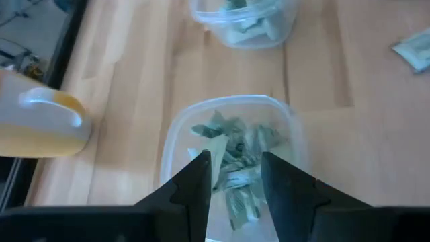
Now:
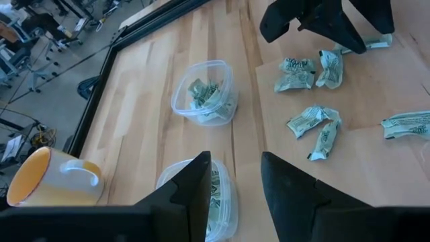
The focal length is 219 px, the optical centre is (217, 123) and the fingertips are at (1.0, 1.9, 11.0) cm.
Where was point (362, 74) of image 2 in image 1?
out of view
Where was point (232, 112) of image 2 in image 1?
[287, 30]
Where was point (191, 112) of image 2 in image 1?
[219, 18]
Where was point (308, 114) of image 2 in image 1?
out of view
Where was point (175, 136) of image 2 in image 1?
[191, 65]
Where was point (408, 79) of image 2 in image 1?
out of view
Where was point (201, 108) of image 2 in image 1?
[239, 10]
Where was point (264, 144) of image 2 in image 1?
[344, 79]
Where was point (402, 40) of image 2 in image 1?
out of view
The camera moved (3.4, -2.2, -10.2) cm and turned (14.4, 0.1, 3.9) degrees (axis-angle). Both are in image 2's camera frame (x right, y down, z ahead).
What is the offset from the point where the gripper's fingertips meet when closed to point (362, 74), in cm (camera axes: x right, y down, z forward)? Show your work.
In image 1: out of view, so can't triangulate
Estimated depth ≈ 24.3 cm
Right of the camera ≈ 16.4 cm
Down from the camera ≈ -5.6 cm
Offset = (right, down, depth) − fingertips = (16.4, -5.6, 24.3) − (1.0, 1.9, 11.0) = (15.4, -7.5, 13.3) cm
If I closed now, would that point be between the fingertips? no
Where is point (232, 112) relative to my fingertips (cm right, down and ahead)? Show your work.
In image 1: (287, 30)
Lens distortion: small
With the camera's turn undone = (287, 30) rotated by (-14.4, -0.1, -3.9) degrees = (277, 86)
Parallax in x = 277 − 232 = 45 px
Pixels from centre = 277 − 217 = 60 px
Depth = (focal length × move right − pixels from centre × move ahead) / parallax = (219 × 3.4 − 60 × (-10.2)) / 45 = (744.6 − (-612)) / 45 = 1356.6 / 45 = 30.1 cm
Right of the camera = (x − centre x) × depth / focal length = (232 − 217) × 30.1 / 219 = 2.1 cm
Down from the camera = (y − centre y) × depth / focal length = (112 − 123) × 30.1 / 219 = -1.5 cm
Offset = (right, down, depth) − fingertips = (2.1, -1.5, 30.1) − (1.0, 1.9, 11.0) = (1.1, -3.4, 19.1) cm
If I closed now, would that point be between the fingertips? no
